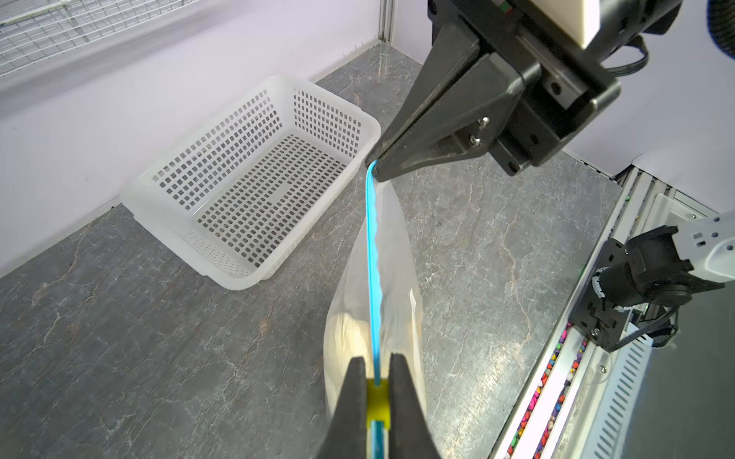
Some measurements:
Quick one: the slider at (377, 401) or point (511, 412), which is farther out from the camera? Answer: It would be point (511, 412).
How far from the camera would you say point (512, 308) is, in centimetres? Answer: About 43.1 centimetres from the camera.
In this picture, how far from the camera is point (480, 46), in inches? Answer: Looks like 5.0 inches.
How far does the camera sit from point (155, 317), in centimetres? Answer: I'd say 40.0 centimetres.
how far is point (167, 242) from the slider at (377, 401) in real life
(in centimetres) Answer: Just about 38.4 centimetres.
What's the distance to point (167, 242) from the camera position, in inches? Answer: About 13.5 inches from the camera.
